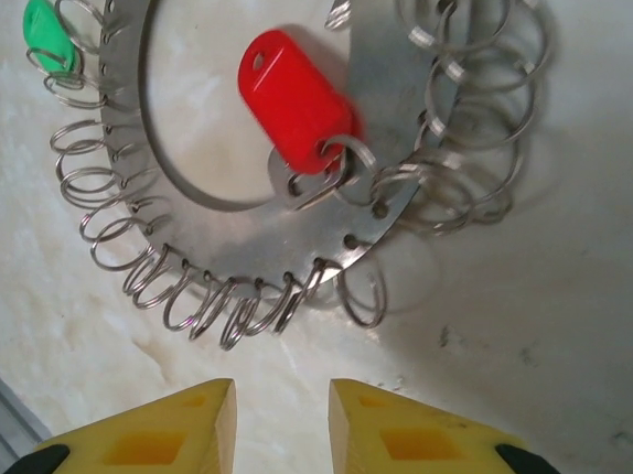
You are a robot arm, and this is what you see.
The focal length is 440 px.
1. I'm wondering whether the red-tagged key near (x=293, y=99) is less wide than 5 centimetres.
Yes.
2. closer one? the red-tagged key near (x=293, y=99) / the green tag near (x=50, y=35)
The red-tagged key.
